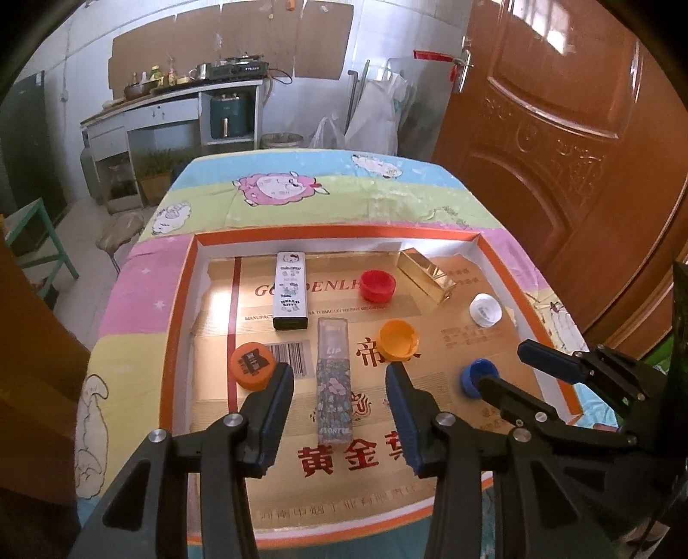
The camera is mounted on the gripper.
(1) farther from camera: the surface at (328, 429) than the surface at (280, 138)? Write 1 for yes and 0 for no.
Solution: 0
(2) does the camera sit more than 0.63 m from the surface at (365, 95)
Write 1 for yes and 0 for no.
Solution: 1
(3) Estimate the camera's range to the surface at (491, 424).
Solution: ~0.161 m
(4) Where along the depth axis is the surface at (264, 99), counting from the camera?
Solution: ~1.337 m
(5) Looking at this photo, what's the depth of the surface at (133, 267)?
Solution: ~0.207 m
